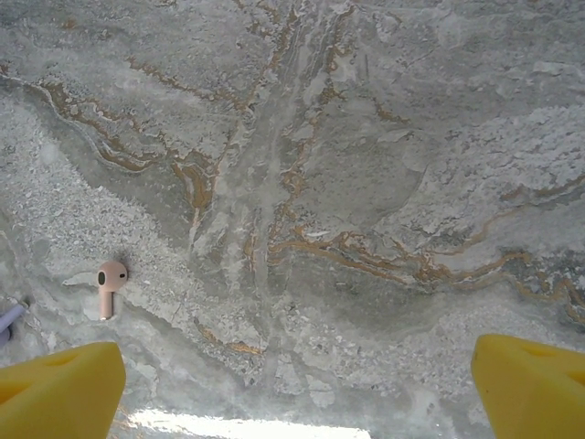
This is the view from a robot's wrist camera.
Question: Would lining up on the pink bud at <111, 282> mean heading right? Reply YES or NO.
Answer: NO

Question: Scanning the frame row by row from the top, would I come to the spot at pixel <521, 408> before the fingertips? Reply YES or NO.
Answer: NO

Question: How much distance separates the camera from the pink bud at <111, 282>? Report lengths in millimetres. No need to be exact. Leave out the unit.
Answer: 185

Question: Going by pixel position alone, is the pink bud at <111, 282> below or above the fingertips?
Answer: above

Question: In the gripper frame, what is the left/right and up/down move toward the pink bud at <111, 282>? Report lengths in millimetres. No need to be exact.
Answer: 96 to the left, 36 down

